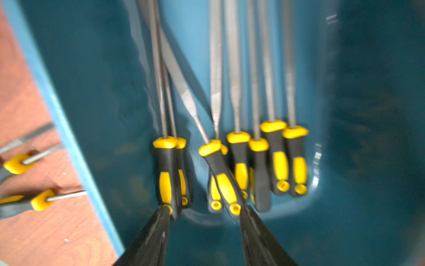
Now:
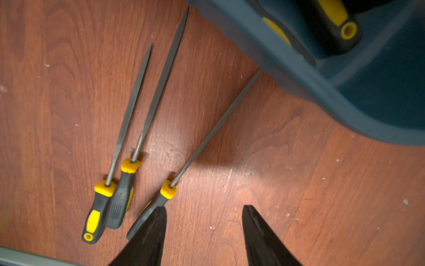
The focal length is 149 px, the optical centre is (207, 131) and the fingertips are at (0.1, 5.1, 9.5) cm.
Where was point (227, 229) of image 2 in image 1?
[78, 247]
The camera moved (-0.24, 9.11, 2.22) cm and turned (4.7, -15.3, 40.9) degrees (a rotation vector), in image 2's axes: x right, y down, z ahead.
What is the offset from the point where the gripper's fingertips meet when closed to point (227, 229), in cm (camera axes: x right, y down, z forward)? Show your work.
In image 1: (78, 247)
Lens distortion: small
Corrected for the turn = (78, 247) rotated by (-4.7, 15.3, -40.9) degrees = (227, 297)
Parallax in y = 297 - 229 = 68 px
Pixels from centre = 297 - 131 = 166 px
Depth = (focal length * move down - pixels from centre * move ahead) / parallax = (149 * 9.11 - 166 * 2.22) / 68 = (1357.39 - 368.52) / 68 = 988.87 / 68 = 14.5 cm
Right of the camera ~ 1.9 cm
Down from the camera ~ 8.9 cm
From the fingertips = (right, down, depth) - fingertips = (1.9, 8.9, 14.5) - (0.1, 5.1, 9.5) = (1.8, 3.8, 5.0) cm
Between the fingers? no
